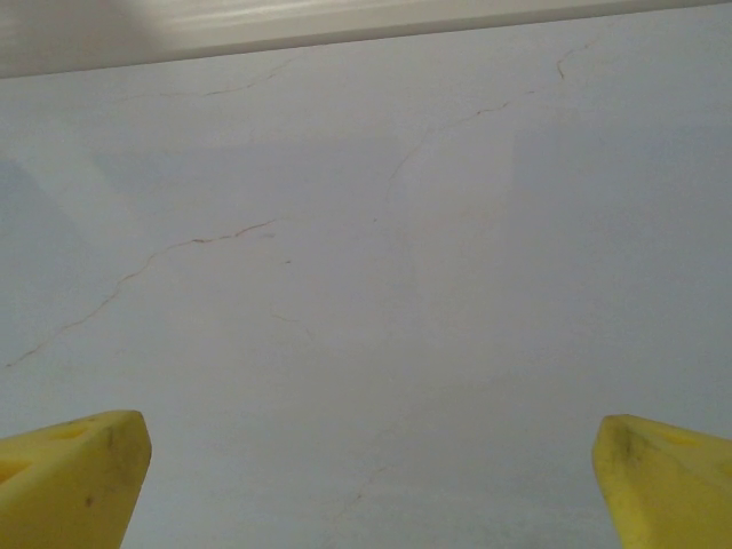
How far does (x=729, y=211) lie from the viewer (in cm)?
20.3

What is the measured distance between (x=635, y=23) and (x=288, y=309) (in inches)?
12.72

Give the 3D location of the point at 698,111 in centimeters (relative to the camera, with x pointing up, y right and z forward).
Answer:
(9.1, 18.7, 24.9)

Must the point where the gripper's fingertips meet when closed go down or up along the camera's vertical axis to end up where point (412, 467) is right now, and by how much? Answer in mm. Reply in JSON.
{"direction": "down", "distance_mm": 34}

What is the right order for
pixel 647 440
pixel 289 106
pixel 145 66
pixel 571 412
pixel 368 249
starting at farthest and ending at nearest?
pixel 145 66 → pixel 289 106 → pixel 368 249 → pixel 571 412 → pixel 647 440

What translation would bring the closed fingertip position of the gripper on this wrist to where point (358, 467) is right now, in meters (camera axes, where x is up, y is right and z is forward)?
(-0.035, -0.003, 0.067)

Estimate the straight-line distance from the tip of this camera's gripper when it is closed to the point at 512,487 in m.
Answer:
0.081

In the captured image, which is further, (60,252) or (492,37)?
(492,37)

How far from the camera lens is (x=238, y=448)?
0.172m

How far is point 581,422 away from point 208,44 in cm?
46.2

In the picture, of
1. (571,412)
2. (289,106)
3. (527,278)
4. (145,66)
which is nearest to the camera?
(571,412)

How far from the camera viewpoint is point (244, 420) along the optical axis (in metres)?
0.179

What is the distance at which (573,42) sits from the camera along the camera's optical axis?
31.8 cm

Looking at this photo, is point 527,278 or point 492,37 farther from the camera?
point 492,37

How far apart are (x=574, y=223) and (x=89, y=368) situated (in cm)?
23.9

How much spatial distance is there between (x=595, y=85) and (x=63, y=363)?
1.112 feet

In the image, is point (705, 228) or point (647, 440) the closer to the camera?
point (647, 440)

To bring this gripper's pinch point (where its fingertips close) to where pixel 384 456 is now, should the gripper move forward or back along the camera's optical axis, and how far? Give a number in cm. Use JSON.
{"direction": "forward", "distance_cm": 6.7}

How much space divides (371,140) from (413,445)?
19.2 centimetres

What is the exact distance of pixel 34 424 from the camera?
0.195 m

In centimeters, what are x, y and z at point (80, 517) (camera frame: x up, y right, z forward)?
(-4.1, -4.8, 7.5)

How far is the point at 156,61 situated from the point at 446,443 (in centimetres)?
48.4

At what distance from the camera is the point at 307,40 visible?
1.385ft

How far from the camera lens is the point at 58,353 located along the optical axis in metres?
0.218

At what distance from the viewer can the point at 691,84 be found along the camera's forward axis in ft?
0.870

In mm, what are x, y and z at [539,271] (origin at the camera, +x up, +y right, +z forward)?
(1, 78, 200)

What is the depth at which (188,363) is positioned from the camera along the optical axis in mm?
201
